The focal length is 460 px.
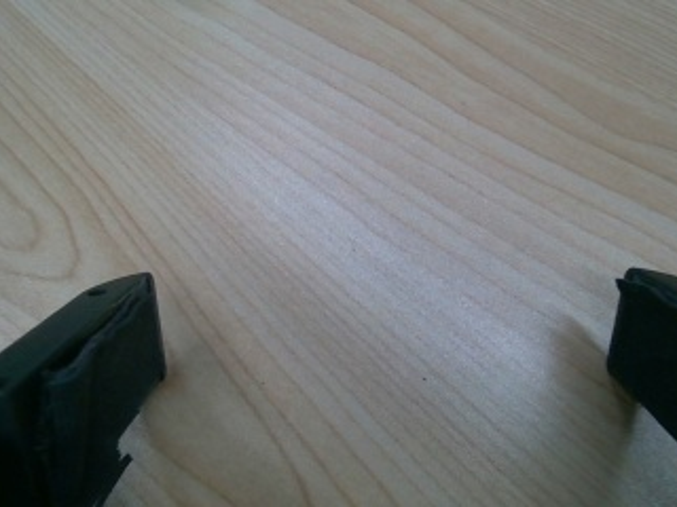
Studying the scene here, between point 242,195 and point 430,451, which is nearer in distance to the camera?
point 430,451

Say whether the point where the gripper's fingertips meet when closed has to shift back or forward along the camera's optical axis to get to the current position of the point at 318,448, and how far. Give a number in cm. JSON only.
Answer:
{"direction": "back", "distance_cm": 2.2}

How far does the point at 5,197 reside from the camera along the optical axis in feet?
0.381

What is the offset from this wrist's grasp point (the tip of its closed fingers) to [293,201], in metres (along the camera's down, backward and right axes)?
(-0.019, -0.002, -0.021)

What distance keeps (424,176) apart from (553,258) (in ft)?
0.121

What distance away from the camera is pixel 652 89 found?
0.425 ft

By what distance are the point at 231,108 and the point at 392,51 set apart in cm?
5.1

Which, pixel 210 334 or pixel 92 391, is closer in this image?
pixel 92 391

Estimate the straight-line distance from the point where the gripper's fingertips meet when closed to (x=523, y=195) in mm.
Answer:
42

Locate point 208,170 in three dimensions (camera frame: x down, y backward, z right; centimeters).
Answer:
(-2.2, -11.9, -3.4)

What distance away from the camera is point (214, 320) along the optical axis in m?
0.102

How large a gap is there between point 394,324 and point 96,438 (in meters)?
0.060

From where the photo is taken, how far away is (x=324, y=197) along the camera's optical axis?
115mm

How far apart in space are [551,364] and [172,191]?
0.319ft

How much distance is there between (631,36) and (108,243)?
0.161 metres

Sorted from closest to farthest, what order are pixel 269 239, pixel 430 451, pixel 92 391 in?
pixel 92 391 < pixel 430 451 < pixel 269 239

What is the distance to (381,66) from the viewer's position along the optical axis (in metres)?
0.135

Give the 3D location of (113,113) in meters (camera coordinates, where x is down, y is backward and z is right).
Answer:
(-0.039, -0.128, -0.063)

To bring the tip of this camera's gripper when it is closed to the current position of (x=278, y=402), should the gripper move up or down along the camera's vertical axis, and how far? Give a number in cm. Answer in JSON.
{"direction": "down", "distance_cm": 2.4}

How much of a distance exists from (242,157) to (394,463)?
0.268 ft

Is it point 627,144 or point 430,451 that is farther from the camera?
point 627,144

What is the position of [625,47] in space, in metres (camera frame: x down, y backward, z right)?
(-0.063, -0.137, 0.087)

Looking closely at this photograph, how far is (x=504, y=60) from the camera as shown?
13.6 cm

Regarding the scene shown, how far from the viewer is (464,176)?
0.117 metres

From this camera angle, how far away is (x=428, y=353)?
98 millimetres

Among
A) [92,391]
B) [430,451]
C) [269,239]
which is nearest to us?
[92,391]

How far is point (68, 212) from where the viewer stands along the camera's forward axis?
11.4 centimetres
